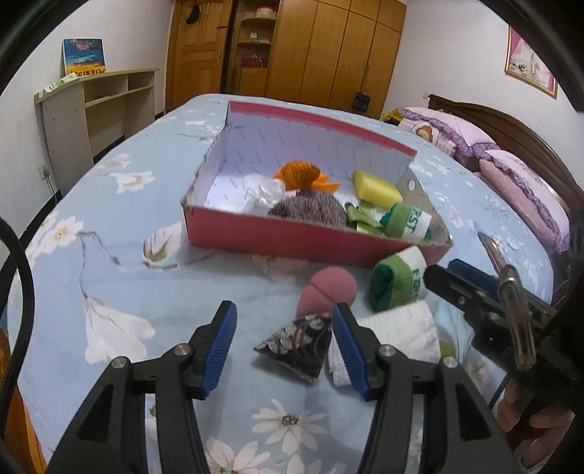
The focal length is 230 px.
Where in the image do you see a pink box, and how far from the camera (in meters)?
(292, 237), 0.183 meters

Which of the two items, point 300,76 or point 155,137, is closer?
point 155,137

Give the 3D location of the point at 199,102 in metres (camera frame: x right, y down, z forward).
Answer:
(-0.381, -0.675, 0.817)

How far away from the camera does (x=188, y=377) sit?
0.212 ft

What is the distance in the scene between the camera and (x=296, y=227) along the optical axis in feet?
0.568

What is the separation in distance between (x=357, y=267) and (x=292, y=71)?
2.855 metres

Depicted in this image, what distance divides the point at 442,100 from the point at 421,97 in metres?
0.446

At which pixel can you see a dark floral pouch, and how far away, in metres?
[296,346], 0.125 metres

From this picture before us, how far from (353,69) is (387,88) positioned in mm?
570

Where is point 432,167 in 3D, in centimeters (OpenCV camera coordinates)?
(54.9, -29.6, 64.1)

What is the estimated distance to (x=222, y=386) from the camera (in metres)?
0.122

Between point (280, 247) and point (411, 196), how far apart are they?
0.228 meters

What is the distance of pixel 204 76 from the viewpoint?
7.289 ft

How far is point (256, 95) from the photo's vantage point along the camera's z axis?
93.26 inches

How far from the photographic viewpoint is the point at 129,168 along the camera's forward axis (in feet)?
0.852

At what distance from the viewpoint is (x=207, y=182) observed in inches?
9.11

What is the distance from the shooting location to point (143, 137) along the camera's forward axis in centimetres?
38.8

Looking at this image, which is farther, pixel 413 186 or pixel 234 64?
pixel 234 64

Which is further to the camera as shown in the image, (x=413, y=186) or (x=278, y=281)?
(x=413, y=186)
